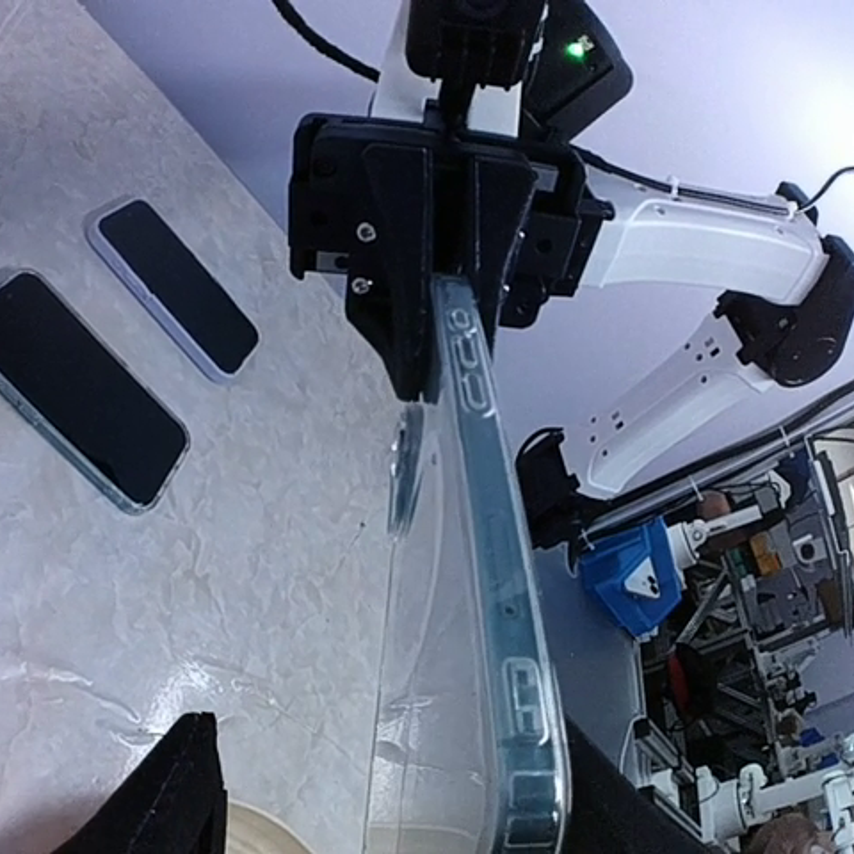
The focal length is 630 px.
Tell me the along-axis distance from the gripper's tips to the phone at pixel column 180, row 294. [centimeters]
36.6 cm
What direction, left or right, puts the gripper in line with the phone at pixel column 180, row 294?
left
